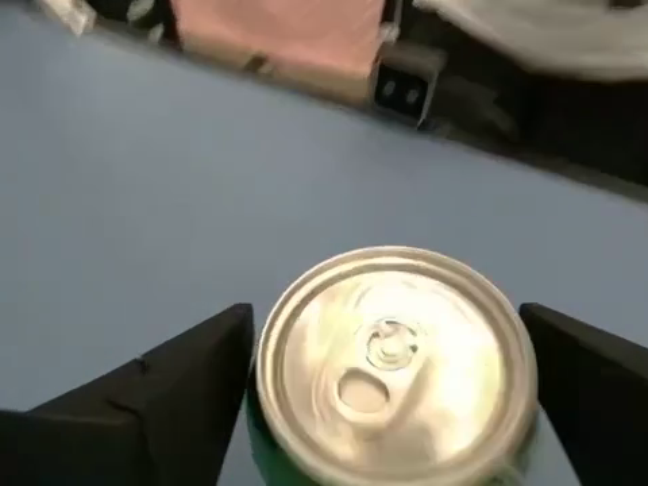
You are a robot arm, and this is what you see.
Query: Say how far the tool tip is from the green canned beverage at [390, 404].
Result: My estimate: 28 mm.
